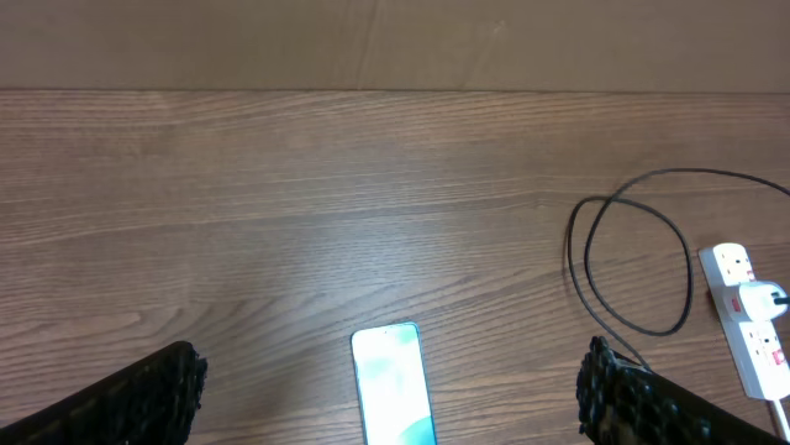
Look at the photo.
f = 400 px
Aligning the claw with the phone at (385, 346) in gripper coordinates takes 1.2 cm to the left and 24.5 cm down.
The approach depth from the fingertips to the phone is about 26.7 cm.
